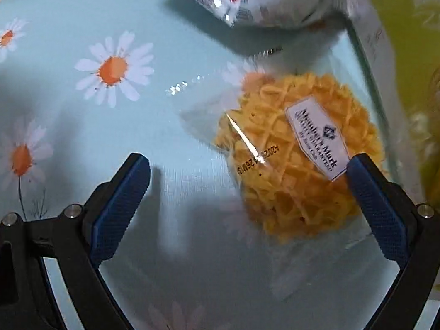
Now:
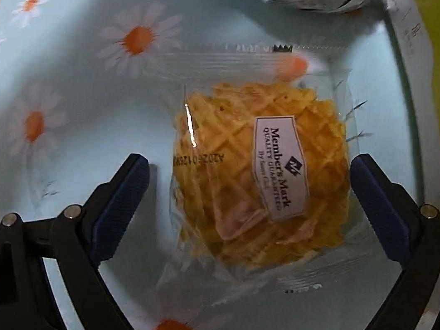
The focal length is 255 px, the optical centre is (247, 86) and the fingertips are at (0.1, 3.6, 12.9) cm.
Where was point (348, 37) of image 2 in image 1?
[313, 49]
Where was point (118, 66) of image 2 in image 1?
[97, 96]
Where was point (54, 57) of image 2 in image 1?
[34, 92]
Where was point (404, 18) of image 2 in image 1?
[366, 25]
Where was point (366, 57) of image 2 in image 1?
[332, 67]
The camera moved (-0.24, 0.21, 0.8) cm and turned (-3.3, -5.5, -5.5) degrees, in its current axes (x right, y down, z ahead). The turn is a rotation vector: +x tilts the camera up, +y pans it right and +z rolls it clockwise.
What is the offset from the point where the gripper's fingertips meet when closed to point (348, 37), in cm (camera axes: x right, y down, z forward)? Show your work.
In image 1: (313, 49)
Lens distortion: small
Corrected for the turn = (313, 49) rotated by (3.3, 5.5, 5.5) degrees = (345, 40)
Shift in x = 345 − 348 = -3 px, too small to triangulate
Estimated depth ≈ 15.5 cm
Right of the camera ≈ 6.6 cm
Down from the camera ≈ -3.3 cm
Offset = (right, down, depth) − fingertips = (6.6, -3.3, 15.5) − (0.1, 3.6, 12.9) = (6.5, -6.9, 2.6) cm
Between the fingers? no
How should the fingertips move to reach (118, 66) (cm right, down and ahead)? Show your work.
In image 1: (97, 96)
Lens distortion: too large to triangulate
Estimated depth ≈ 14.2 cm
Right of the camera ≈ -7.9 cm
Down from the camera ≈ -1.3 cm
Offset = (right, down, depth) − fingertips = (-7.9, -1.3, 14.2) − (0.1, 3.6, 12.9) = (-8.0, -4.9, 1.3) cm
Between the fingers? no
